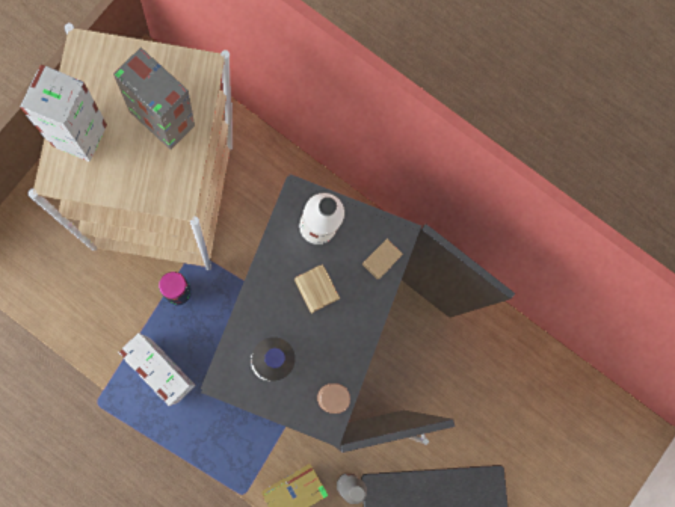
The box @ (156, 97) and the block @ (316, 288) sit about 0.44 m from each other.
Measured from the camera, the spot at pixel (476, 451) is 1.86 m away.
The z-distance from the camera to the block @ (316, 288) is 1.39 m.
Between the jar @ (174, 288) and the box @ (156, 97), the more distant from the lens is the jar.
Looking through the camera, the spot at pixel (429, 299) is about 1.87 m away.
The spot at pixel (360, 376) sits 1.41 m from the camera.
A straight line from the spot at pixel (641, 473) to the jar @ (174, 288) would be 1.15 m long.
From the camera's viewpoint, the closer of the spot at pixel (491, 488) and the spot at pixel (325, 414) is the spot at pixel (325, 414).
